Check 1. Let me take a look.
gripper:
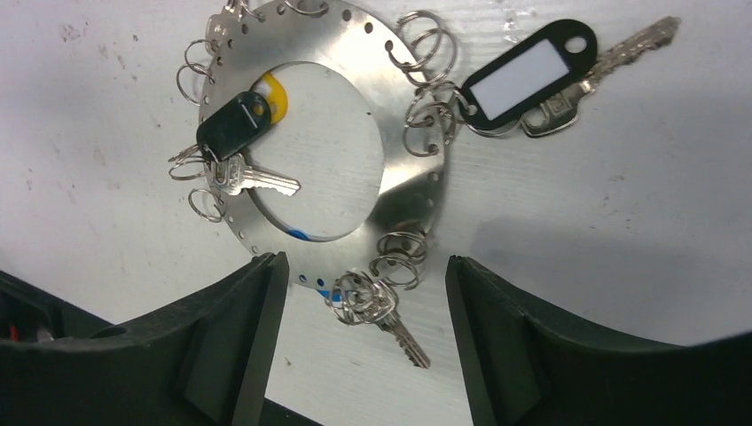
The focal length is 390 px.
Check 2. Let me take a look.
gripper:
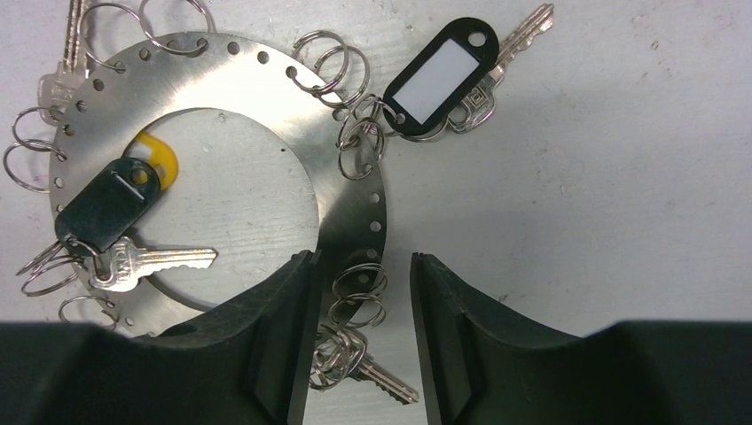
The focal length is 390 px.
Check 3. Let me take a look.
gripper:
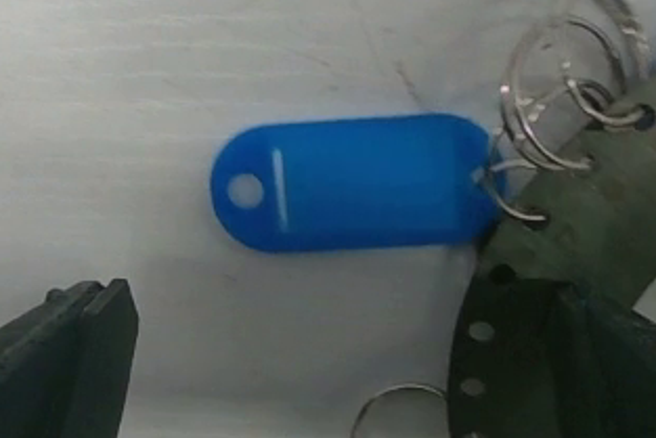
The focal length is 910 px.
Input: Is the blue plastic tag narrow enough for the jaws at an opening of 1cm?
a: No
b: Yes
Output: a
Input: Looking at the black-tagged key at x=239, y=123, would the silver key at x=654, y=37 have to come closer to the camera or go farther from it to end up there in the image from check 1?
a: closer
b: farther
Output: b
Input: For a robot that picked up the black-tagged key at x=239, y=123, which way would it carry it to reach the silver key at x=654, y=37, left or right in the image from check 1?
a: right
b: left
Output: a
